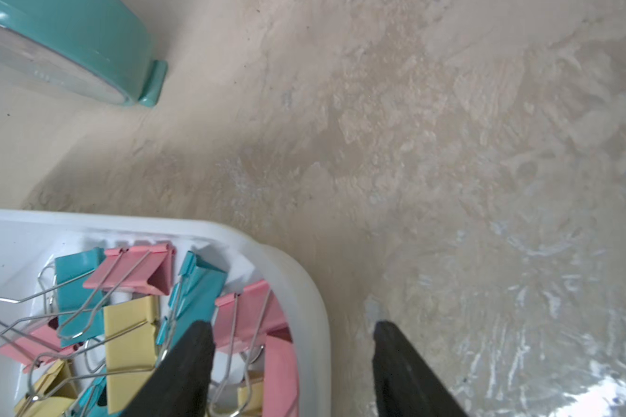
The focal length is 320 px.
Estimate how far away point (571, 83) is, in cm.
14.3
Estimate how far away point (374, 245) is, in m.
0.16
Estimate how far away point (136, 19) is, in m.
0.19
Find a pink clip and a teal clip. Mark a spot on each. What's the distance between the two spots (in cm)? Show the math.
Pink clip: pixel (148, 279), depth ~ 18.3 cm
Teal clip: pixel (201, 281), depth ~ 17.2 cm
Difference across the image ~ 3.4 cm
Depth difference = 18.3 - 17.2 = 1.1 cm
Total distance = sqrt(difference across the image**2 + depth difference**2) = sqrt(3.4**2 + 1.1**2) = 3.6 cm
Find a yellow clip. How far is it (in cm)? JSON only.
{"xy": [129, 349], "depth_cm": 18.0}
